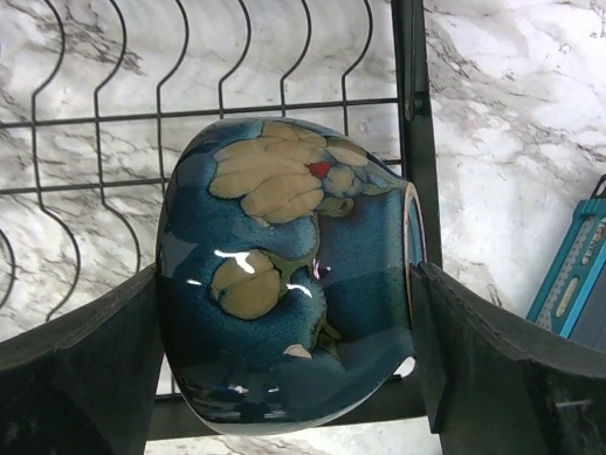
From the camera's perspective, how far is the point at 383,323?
0.127 m

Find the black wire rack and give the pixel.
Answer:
[405, 47]

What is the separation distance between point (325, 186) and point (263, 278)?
31 mm

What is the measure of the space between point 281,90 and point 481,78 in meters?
0.128

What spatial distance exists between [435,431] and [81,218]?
0.246 meters

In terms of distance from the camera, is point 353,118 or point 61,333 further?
point 353,118

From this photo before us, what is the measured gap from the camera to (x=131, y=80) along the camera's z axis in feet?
0.931

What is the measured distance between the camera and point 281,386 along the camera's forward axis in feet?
0.394

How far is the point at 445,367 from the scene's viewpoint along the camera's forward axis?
0.108 m

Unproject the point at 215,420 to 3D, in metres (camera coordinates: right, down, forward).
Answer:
(-0.023, 0.052, 0.125)

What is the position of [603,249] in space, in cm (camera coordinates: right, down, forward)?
(16.6, 1.2, 24.7)

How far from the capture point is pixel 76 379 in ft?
0.269

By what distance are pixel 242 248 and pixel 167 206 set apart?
0.026m

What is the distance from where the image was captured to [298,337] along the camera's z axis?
11.8cm

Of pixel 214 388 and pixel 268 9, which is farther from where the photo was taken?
pixel 268 9

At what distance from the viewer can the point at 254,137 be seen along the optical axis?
0.136m

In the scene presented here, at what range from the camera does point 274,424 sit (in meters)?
0.126
